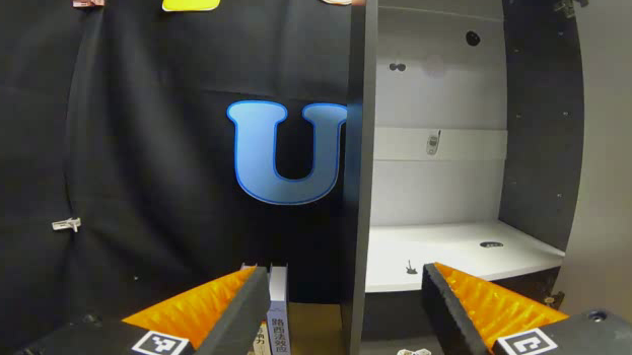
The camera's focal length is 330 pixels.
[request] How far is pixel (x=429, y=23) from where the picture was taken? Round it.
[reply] 57 cm.
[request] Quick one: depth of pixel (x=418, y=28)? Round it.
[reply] 58 cm.
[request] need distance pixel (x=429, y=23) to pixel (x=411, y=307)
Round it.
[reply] 69 cm.
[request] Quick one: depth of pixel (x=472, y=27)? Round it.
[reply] 57 cm.
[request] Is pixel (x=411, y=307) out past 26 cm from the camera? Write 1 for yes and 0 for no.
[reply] 1
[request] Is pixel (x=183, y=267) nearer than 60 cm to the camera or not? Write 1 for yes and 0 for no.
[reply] 0
